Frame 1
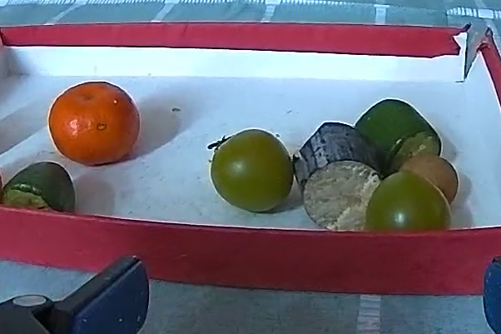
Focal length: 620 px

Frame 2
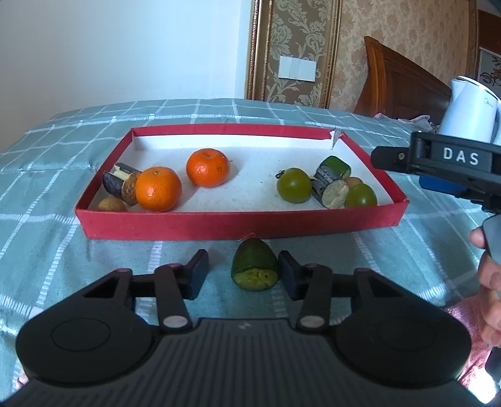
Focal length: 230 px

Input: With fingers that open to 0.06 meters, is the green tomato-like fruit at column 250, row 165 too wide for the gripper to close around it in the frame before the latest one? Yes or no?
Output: no
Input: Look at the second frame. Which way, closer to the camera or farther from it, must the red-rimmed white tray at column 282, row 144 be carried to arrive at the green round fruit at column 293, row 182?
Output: closer
